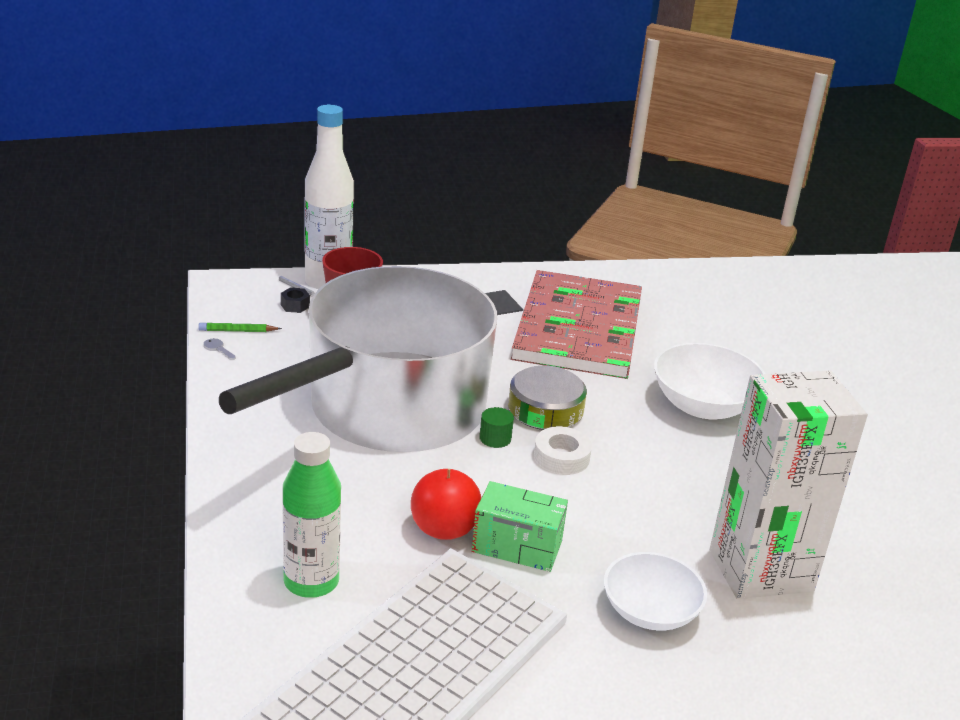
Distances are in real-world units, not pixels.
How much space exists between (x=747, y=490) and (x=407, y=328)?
0.485 meters

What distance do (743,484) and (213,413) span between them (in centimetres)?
56.6

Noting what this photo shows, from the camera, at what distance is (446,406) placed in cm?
124.5

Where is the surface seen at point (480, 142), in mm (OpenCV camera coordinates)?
(2, -775, 4292)

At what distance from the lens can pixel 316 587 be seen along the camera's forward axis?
106.2 centimetres

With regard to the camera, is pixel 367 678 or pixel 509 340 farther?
pixel 509 340

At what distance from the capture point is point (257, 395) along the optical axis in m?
1.093

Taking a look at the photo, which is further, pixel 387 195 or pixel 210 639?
pixel 387 195

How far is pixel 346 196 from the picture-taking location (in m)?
1.480

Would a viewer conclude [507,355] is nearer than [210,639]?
No

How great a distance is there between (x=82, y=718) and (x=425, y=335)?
1059 mm

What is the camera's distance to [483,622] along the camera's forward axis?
1036 millimetres

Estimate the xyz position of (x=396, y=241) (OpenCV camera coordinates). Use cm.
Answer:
(-24.8, -35.2, 358.3)

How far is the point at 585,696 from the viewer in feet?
3.265

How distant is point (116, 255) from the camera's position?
3.377m

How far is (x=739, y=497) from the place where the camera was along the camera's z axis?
3.578ft

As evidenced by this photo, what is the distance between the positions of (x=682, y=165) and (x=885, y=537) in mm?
3188
